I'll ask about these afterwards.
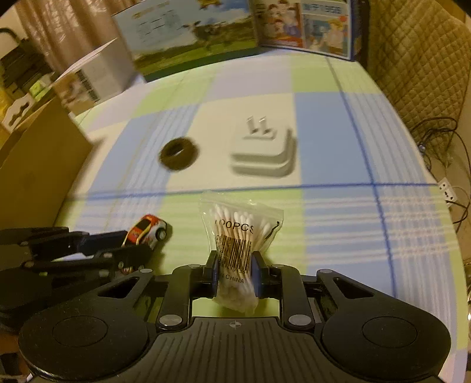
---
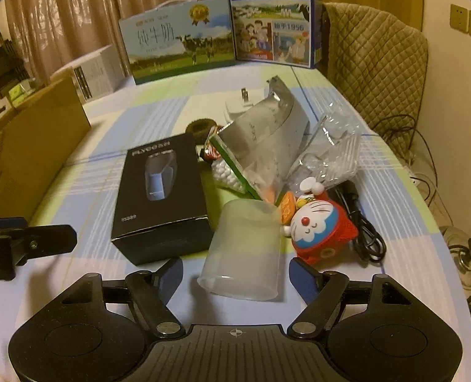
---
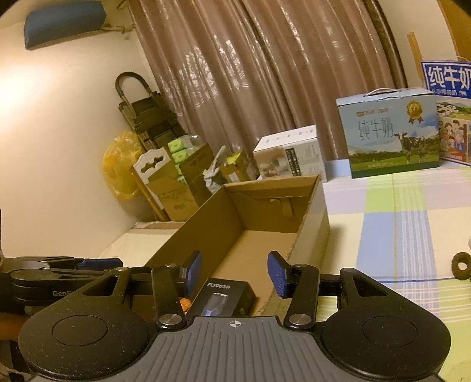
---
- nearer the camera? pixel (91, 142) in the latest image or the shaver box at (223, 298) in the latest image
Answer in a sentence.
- Comparing pixel (91, 142) in the latest image and the shaver box at (223, 298) in the latest image, the smaller distance from the camera belongs to the shaver box at (223, 298) in the latest image.
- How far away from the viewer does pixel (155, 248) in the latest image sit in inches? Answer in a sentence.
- The z-distance from the camera to pixel (155, 248) in the latest image is 47.4 inches.
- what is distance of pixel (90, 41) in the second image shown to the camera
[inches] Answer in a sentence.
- Pixel (90, 41) in the second image shown lies at roughly 43.9 inches from the camera.
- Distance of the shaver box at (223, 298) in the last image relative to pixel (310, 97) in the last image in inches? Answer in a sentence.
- The segment joining pixel (310, 97) in the last image and the shaver box at (223, 298) in the last image has a length of 56.1 inches.
